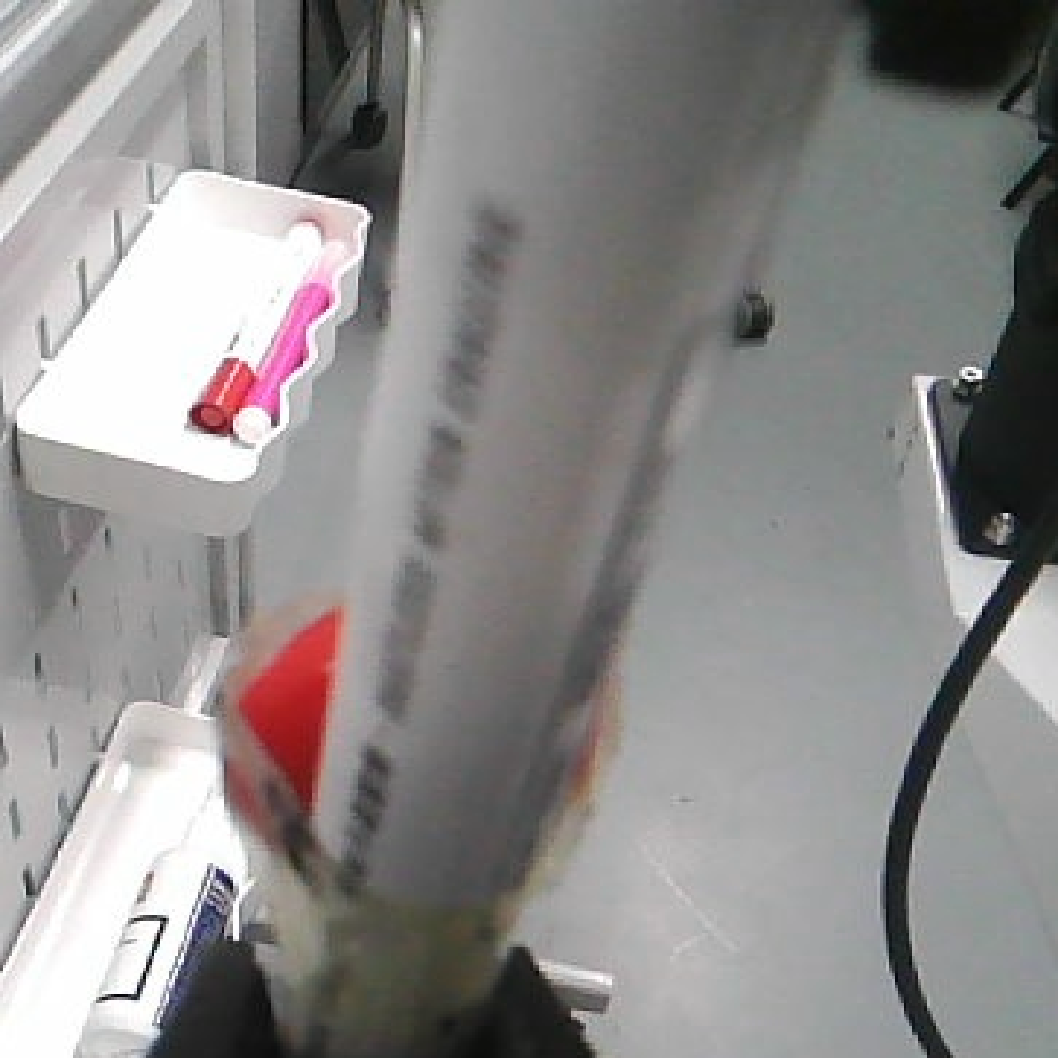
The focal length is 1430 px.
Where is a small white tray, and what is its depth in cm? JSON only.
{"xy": [106, 435], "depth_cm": 49.2}
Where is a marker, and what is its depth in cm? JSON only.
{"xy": [222, 394], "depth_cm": 52.3}
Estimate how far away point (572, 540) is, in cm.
6.3
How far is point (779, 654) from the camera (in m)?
1.411
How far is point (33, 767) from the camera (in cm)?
57.7
